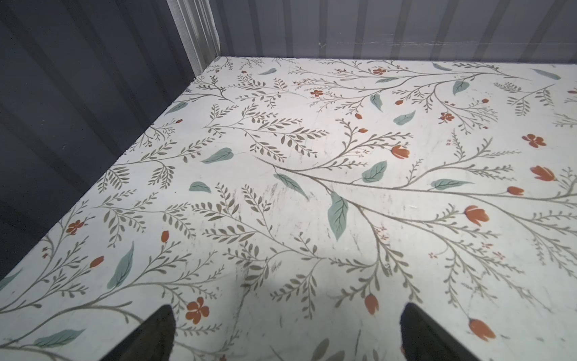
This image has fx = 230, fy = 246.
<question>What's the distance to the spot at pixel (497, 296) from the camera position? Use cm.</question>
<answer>13.2cm.</answer>
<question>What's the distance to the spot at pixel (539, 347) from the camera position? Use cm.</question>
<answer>11.6cm.</answer>
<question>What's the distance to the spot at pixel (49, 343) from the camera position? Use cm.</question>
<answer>13.7cm.</answer>
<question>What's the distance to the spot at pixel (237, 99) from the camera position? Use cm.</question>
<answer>29.6cm.</answer>
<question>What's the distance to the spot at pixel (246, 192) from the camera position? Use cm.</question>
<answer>19.9cm.</answer>
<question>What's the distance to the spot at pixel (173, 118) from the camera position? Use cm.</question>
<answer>28.2cm.</answer>
